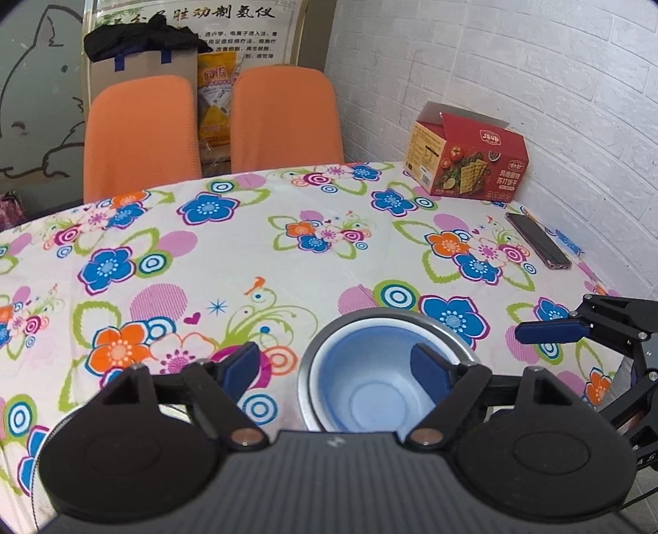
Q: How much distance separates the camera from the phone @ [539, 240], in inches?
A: ~19.0 inches
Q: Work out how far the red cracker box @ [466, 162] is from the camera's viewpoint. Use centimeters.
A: ~51.0 centimeters
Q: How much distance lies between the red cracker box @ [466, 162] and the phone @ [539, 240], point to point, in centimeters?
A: ~20.1 centimeters
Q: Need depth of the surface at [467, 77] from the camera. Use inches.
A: ~24.6 inches
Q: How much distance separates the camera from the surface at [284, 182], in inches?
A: ~19.4 inches
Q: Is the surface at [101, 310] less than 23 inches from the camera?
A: yes
